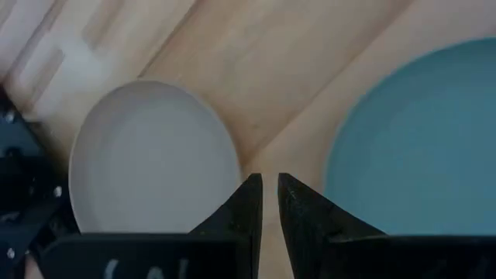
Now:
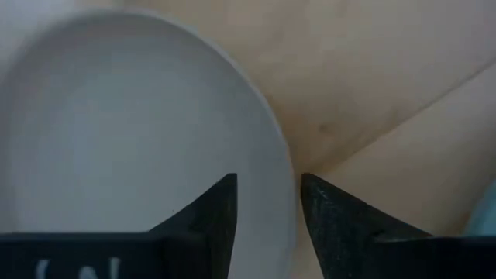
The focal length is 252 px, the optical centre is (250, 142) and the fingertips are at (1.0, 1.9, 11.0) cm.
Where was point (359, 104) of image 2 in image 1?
[271, 110]
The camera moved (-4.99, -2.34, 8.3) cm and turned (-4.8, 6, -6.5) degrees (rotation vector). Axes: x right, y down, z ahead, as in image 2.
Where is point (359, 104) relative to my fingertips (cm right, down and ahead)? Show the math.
In image 1: (271, 110)
Lens distortion: small
Corrected for the turn = (271, 110) rotated by (4.8, -6, 6.5) degrees = (249, 90)
Parallax in x = 249 - 359 = -110 px
Pixels from centre = 249 - 250 = -1 px
Depth = (focal length * move right - pixels from centre * move ahead) / parallax = (252 * (-4.99) - (-1) * 8.3) / (-110) = (-1257.48 - (-8.3)) / (-110) = -1249.18 / (-110) = 11.4 cm
Right of the camera = (x - centre x) * depth / focal length = (359 - 250) * 11.4 / 252 = 4.9 cm
Down from the camera = (y - centre y) * depth / focal length = (104 - 142) * 11.4 / 252 = -1.7 cm
Offset = (right, down, depth) - fingertips = (4.9, -1.7, 11.4) - (1.0, 1.9, 11.0) = (3.9, -3.6, 0.4) cm
Would closing now pinch that exact spot? no
